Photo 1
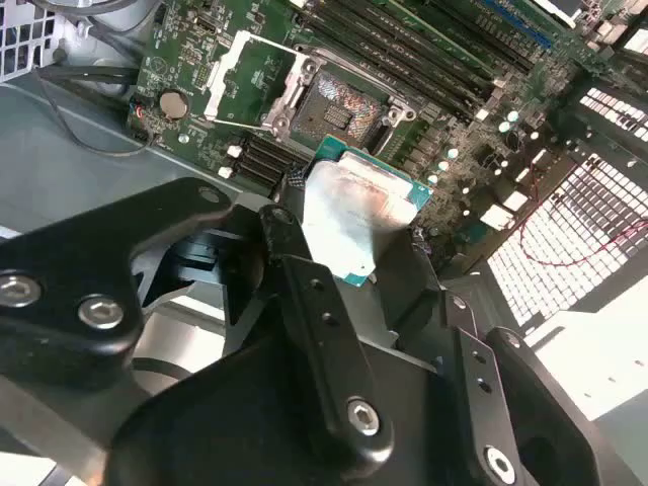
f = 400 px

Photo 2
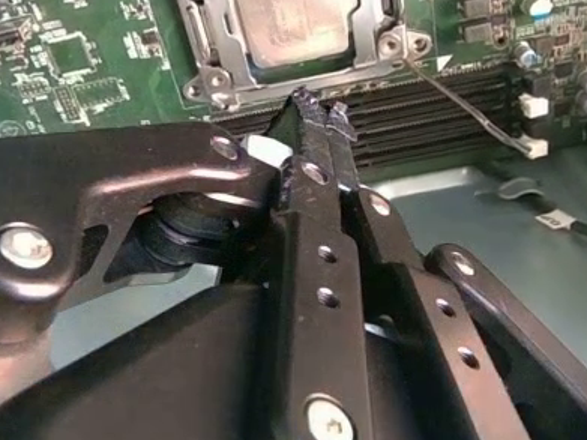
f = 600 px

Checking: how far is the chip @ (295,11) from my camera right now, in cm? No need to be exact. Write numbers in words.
twenty-two centimetres
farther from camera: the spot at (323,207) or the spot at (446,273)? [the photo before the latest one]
the spot at (446,273)
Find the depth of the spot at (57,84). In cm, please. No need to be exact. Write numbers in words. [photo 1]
thirty-one centimetres
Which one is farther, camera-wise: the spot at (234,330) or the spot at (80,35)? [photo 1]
the spot at (80,35)
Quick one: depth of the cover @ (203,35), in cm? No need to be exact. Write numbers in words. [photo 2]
twenty-two centimetres
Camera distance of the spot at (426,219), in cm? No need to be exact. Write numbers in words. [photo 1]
thirty-six centimetres
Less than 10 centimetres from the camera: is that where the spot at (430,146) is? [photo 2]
no
